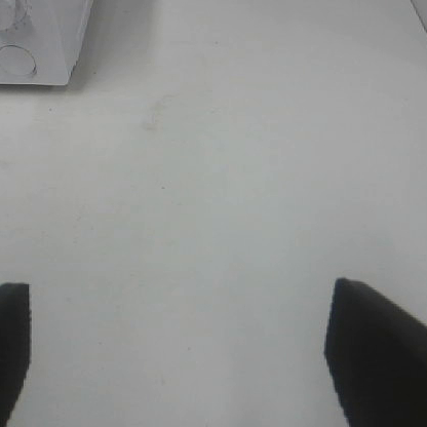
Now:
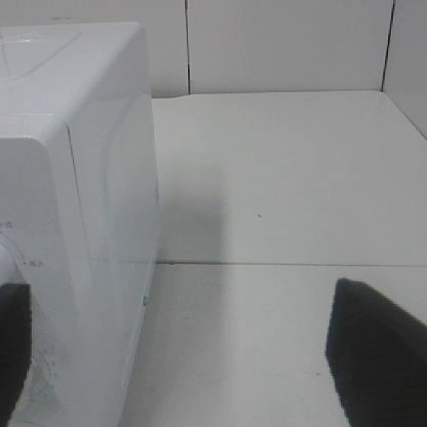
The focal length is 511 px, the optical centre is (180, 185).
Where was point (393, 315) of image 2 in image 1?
on the gripper
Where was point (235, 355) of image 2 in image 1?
[160, 34]
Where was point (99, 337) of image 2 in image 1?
out of view
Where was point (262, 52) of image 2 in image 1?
out of view
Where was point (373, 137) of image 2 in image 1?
out of view
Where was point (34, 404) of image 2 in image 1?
[18, 31]
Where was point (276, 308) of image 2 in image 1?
[194, 6]
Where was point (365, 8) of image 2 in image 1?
out of view
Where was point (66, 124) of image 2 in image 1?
out of view
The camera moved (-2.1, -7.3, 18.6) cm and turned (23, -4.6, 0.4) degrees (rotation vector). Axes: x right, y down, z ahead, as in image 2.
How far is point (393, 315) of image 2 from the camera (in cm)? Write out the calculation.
In image 1: it moves with the camera, so can't triangulate
Estimated depth ≈ 9.9 cm
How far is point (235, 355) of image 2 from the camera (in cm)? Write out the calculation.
In image 1: (160, 34)
Lens distortion: small
Corrected for the turn = (160, 34) rotated by (-23, 4.6, -0.4) degrees = (201, 244)
Shift in y = 244 − 355 = -111 px
Pixels from centre = 244 − 185 = 59 px
Depth = (focal length × move down − pixels from centre × move ahead) ÷ shift = (511 × (-7.3) − 59 × 18.6) ÷ (-111) = (-3730.3 − 1097.4) ÷ (-111) = -4827.7 ÷ (-111) = 43.5 cm
